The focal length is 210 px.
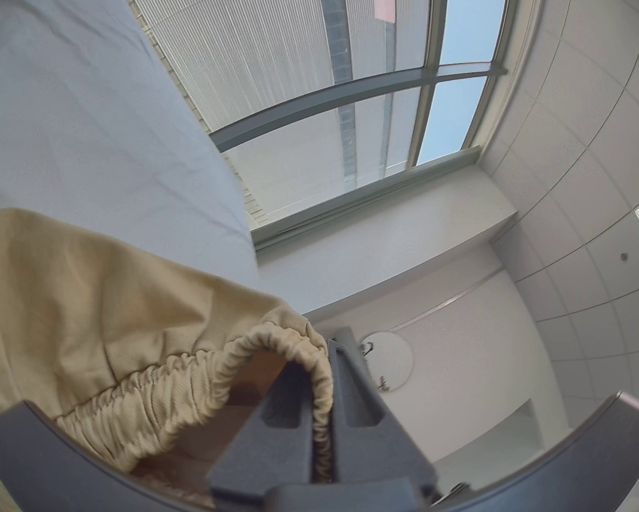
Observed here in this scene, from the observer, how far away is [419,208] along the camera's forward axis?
6.601 ft

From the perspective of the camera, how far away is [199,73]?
80.2 centimetres

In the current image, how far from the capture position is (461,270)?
2357mm

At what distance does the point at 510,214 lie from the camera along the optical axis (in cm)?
189.3

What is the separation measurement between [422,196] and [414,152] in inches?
18.11

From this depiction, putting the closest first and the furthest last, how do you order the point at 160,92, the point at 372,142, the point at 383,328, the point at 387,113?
the point at 160,92 → the point at 387,113 → the point at 372,142 → the point at 383,328

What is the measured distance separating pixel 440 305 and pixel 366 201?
1.48 meters

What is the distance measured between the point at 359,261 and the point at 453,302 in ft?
4.40

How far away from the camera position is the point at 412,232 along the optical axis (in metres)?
1.96

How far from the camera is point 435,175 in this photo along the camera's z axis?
206.8cm

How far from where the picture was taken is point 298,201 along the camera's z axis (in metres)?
1.95

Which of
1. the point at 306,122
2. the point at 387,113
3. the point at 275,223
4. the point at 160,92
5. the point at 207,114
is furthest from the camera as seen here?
the point at 275,223

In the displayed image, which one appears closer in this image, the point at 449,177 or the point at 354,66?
the point at 354,66

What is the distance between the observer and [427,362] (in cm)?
211.0

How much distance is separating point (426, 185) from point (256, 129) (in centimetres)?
180.9

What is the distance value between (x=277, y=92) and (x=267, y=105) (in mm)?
105

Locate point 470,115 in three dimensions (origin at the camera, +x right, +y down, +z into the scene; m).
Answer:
(1.653, -1.463, 1.712)

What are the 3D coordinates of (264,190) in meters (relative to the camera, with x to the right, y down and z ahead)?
(-0.455, -0.530, 1.671)

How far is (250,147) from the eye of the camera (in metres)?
1.27

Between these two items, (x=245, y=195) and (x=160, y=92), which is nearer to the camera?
(x=160, y=92)

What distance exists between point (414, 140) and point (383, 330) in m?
2.01

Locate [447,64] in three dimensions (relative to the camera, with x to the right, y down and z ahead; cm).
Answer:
(105.5, -151.0, 116.0)

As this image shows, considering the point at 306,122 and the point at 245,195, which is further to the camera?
the point at 245,195
